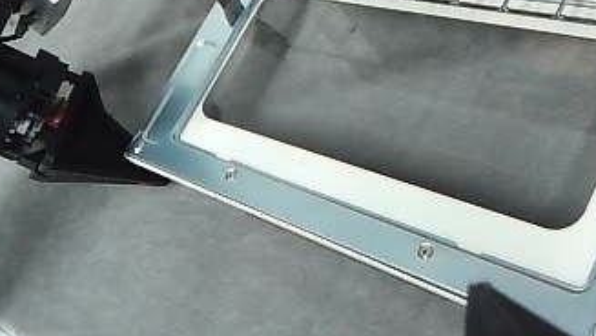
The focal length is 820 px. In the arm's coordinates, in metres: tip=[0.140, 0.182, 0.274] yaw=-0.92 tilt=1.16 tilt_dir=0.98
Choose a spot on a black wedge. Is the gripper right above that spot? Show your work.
Black wedge: at (99, 159)
Where the gripper would land: below the image
Offset right in the image ≈ -0.229 m
Offset up in the image ≈ 0.235 m
Image right, in the arm's axes = (cos(yaw), sin(yaw)) = (cos(-0.92), sin(-0.92)) = (0.606, -0.796)
Image up, in the arm's axes = (-sin(yaw), cos(yaw)) = (0.796, 0.606)
Move = offset right × image right + offset up × image up = -0.229 × (0.606, -0.796) + 0.235 × (0.796, 0.606) = (0.048, 0.325) m
New position = tip + move = (0.140, 0.182) + (0.048, 0.325) = (0.188, 0.507) m
Distance to move = √(0.048² + 0.325²) = 0.329 m
Lined up (within 0.02 m)? 0.329 ≥ 0.02, so no
